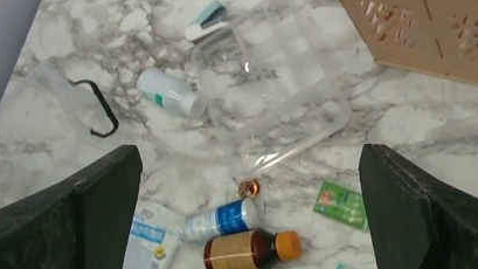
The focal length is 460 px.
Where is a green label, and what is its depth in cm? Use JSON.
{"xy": [337, 202], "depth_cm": 46.7}
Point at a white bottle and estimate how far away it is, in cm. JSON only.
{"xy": [171, 92], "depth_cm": 58.7}
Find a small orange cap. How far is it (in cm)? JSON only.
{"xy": [288, 241], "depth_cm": 46.1}
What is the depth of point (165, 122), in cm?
63.1
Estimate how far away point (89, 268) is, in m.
0.103
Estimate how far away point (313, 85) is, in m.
0.549
